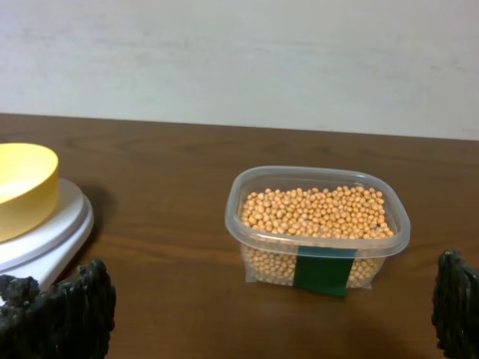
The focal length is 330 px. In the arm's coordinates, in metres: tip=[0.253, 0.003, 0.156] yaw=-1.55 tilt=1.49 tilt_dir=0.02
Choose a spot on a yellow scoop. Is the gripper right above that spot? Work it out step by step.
Yellow scoop: pixel (3, 174)
Where the gripper would land: below the image
Offset right in the image ≈ -0.269 m
Offset up in the image ≈ 0.223 m
Image right, in the arm's axes = (cos(yaw), sin(yaw)) = (cos(-1.55), sin(-1.55)) = (0.021, -1.000)
Image up, in the arm's axes = (-sin(yaw), cos(yaw)) = (1.000, 0.021)
Move = offset right · image right + offset up · image up = -0.269 · (0.021, -1.000) + 0.223 · (1.000, 0.021) = (0.217, 0.274) m
Goal = tip + move = (0.253, 0.003) + (0.217, 0.274) = (0.470, 0.277) m
Length of the move = √(0.217² + 0.274²) = 0.350 m
Lined up (within 0.02 m)? 0.350 ≥ 0.02, so no
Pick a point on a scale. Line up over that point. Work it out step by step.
Scale: pixel (34, 255)
Where the gripper would land: below the image
Offset right in the image ≈ -0.200 m
Offset up in the image ≈ 0.144 m
Image right, in the arm's axes = (cos(yaw), sin(yaw)) = (cos(-1.55), sin(-1.55)) = (0.021, -1.000)
Image up, in the arm's axes = (-sin(yaw), cos(yaw)) = (1.000, 0.021)
Move = offset right · image right + offset up · image up = -0.200 · (0.021, -1.000) + 0.144 · (1.000, 0.021) = (0.140, 0.203) m
Goal = tip + move = (0.253, 0.003) + (0.140, 0.203) = (0.393, 0.206) m
Length of the move = √(0.140² + 0.203²) = 0.247 m
Lined up to begin with (within 0.02 m)? 0.247 ≥ 0.02, so no
